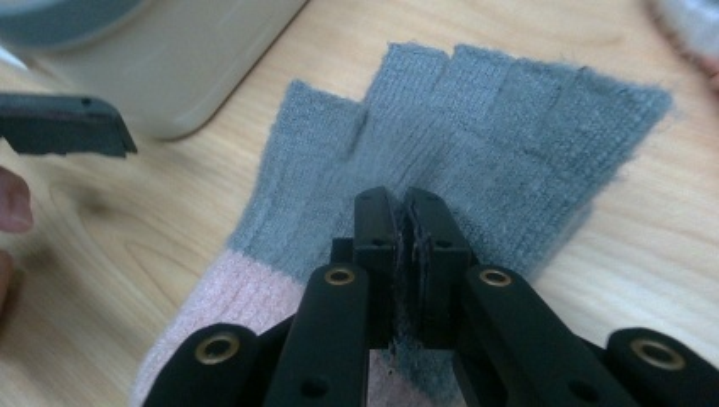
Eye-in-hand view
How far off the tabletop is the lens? roughly 15.7 centimetres
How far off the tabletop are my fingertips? roughly 5.2 centimetres
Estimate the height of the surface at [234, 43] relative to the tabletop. roughly 2.6 centimetres
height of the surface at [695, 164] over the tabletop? roughly 0.0 centimetres
